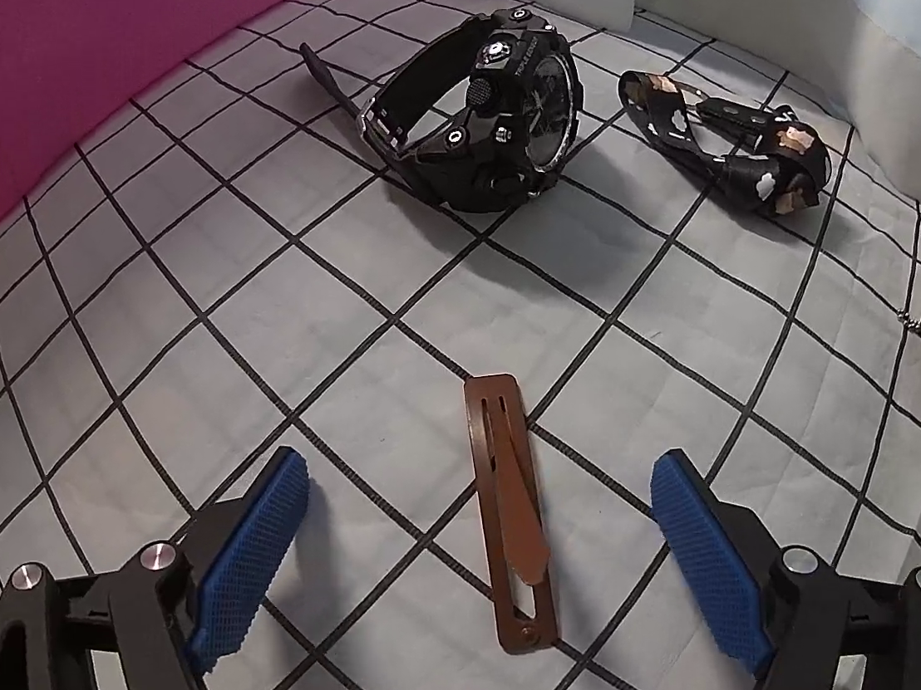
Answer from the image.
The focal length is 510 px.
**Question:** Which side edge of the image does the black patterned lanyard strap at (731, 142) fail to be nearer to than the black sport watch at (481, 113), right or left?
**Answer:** left

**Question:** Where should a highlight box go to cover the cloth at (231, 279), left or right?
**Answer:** left

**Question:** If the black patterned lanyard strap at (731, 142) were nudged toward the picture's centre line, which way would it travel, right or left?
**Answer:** left

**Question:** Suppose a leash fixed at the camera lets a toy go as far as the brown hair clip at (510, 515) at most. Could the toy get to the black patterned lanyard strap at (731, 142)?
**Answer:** no

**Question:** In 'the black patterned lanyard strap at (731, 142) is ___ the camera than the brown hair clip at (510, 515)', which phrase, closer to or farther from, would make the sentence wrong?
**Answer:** closer to

